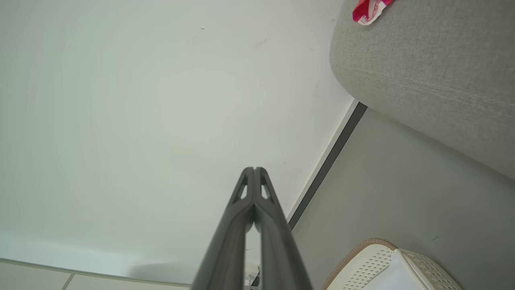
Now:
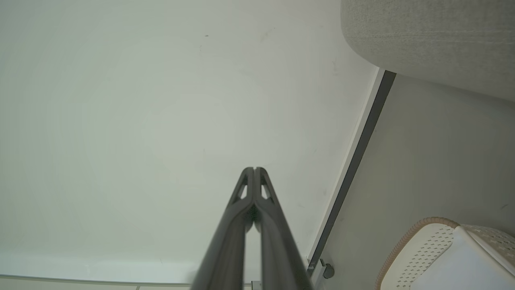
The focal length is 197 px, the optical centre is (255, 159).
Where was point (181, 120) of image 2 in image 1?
[157, 105]
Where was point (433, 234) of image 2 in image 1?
[374, 254]
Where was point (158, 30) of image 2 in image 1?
[152, 9]
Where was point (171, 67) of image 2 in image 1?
[158, 49]
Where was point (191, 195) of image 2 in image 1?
[152, 185]
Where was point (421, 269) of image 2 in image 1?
[360, 285]
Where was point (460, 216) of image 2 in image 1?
[400, 242]
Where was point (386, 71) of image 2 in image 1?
[359, 103]
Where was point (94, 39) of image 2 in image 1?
[80, 0]
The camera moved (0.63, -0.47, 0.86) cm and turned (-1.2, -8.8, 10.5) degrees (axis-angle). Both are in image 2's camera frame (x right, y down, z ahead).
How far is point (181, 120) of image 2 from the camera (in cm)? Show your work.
Match in image 1: (157, 105)
Lens distortion: small
With the camera's turn undone = (157, 105) rotated by (1.2, 8.8, -10.5) degrees = (184, 119)
Shift in x = 184 - 181 = 3 px, too small to triangulate
Estimated depth ≈ 65.2 cm
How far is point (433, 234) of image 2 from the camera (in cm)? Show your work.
Match in image 1: (374, 254)
Lens distortion: too large to triangulate
Estimated depth ≈ 37.0 cm
